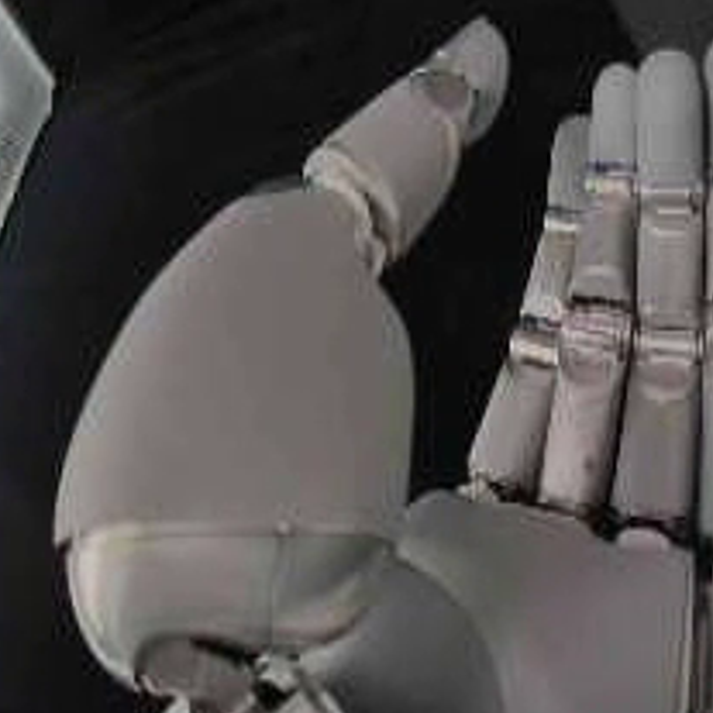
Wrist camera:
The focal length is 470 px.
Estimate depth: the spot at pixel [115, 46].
Approximately 1.74 m.
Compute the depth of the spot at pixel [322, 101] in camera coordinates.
Approximately 1.24 m.
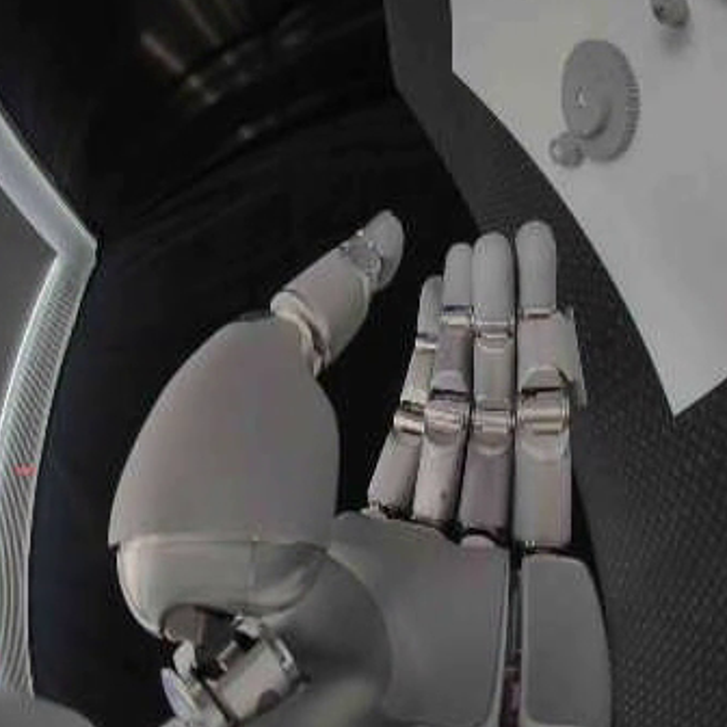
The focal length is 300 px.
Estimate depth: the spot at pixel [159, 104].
Approximately 1.06 m.
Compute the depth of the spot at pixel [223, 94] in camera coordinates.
Approximately 1.13 m.
